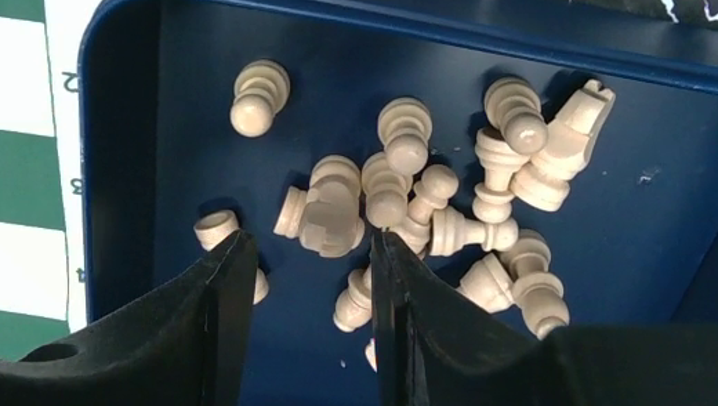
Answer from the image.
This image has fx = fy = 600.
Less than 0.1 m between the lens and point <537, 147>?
No
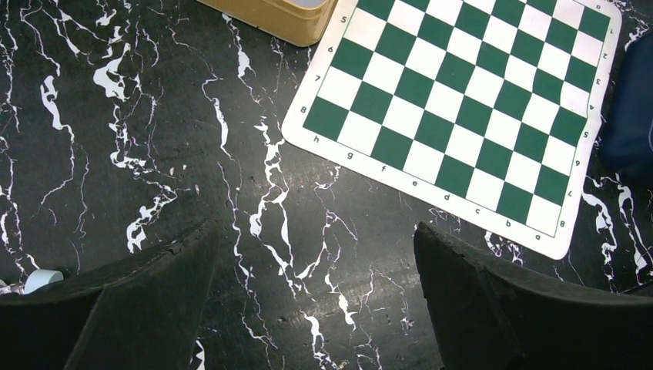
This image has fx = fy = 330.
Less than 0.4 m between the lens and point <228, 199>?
Yes
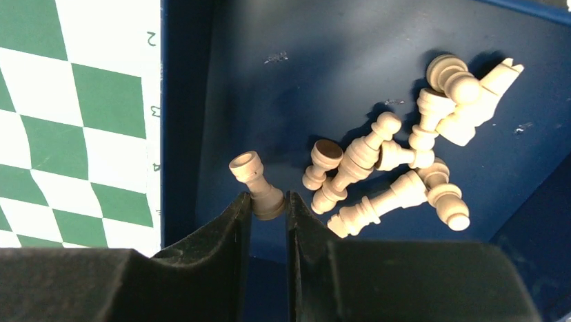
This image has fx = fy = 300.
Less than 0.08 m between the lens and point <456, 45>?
No
